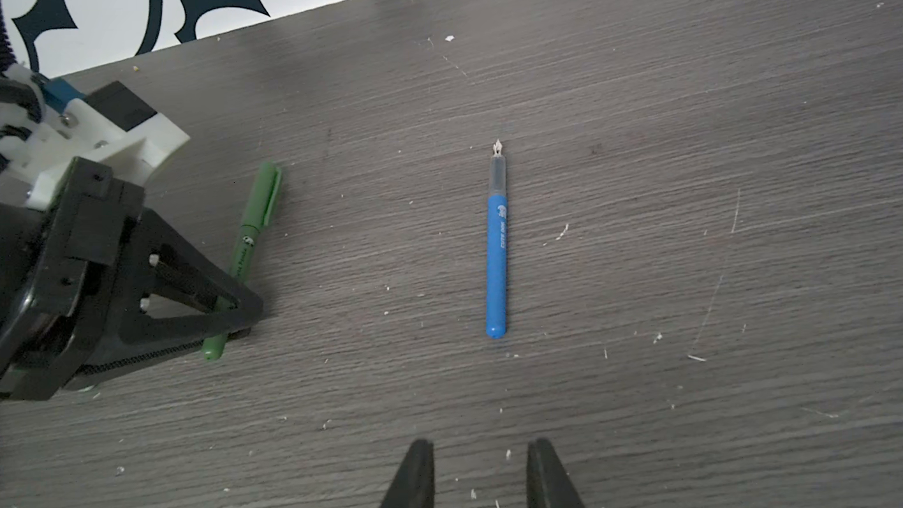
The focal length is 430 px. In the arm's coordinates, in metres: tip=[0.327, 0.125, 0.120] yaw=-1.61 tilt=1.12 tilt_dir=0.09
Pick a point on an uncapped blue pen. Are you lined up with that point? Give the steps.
Uncapped blue pen: at (496, 252)
Where the gripper would land if it went straight down: (546, 503)
Error right in the image ≈ -0.016 m
Error up in the image ≈ 0.111 m
Image right, in the arm's axes = (cos(yaw), sin(yaw)) = (cos(-1.61), sin(-1.61)) = (-0.039, -0.999)
Image up, in the arm's axes = (-sin(yaw), cos(yaw)) = (0.999, -0.039)
Move = error right × image right + error up × image up = -0.016 × (-0.039, -0.999) + 0.111 × (0.999, -0.039) = (0.112, 0.012) m
New position = tip + move = (0.327, 0.125) + (0.112, 0.012) = (0.439, 0.137) m
Length of the move = √(0.112² + 0.012²) = 0.113 m
Lined up (within 0.02 m)? 0.113 ≥ 0.02, so no
